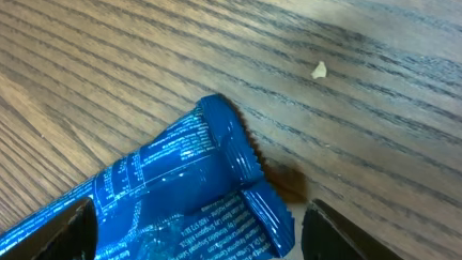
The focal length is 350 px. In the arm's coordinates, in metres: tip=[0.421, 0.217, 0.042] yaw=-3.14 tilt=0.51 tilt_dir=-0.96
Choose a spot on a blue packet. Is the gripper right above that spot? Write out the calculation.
Blue packet: pixel (195, 168)
Spot straight below the gripper: (221, 189)
Error right in the picture ~ -0.010 m
Error up in the picture ~ 0.006 m
Picture right, in the arm's axes = (cos(yaw), sin(yaw)) = (cos(-3.14), sin(-3.14)) = (-1.000, -0.002)
Picture up, in the arm's axes = (-sin(yaw), cos(yaw)) = (0.002, -1.000)
Move = error right * picture right + error up * picture up = -0.010 * (-1.000, -0.002) + 0.006 * (0.002, -1.000) = (0.010, -0.006) m
New position = tip + move = (0.421, 0.217) + (0.010, -0.006) = (0.431, 0.211) m
Distance to move = sqrt(0.010**2 + (-0.006)**2) = 0.012 m
Lined up (within 0.02 m)? 0.012 < 0.02, so yes
